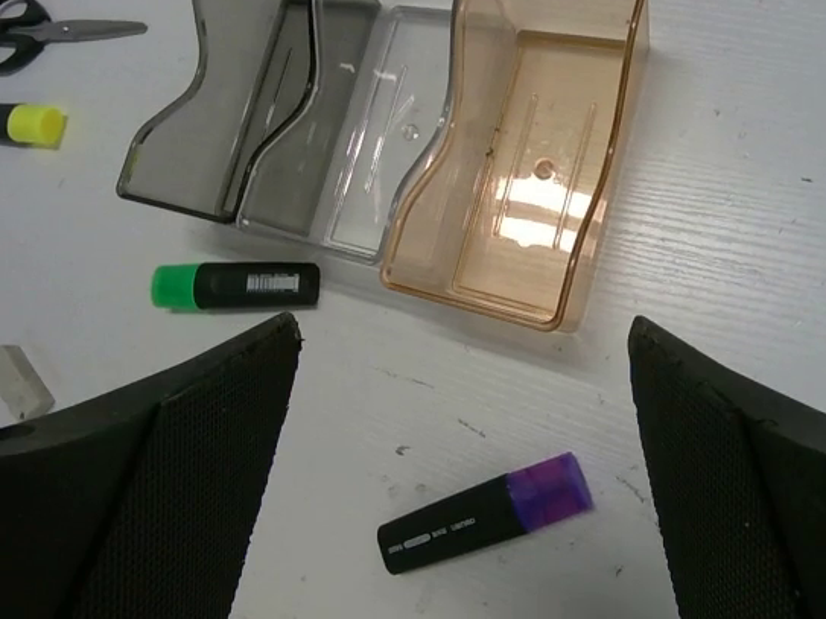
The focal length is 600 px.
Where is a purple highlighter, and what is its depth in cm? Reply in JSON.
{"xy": [514, 504], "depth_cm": 26.6}
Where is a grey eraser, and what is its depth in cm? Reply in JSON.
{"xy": [25, 394], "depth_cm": 37.1}
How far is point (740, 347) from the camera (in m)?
0.265
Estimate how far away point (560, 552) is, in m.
0.273
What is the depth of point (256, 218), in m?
0.291
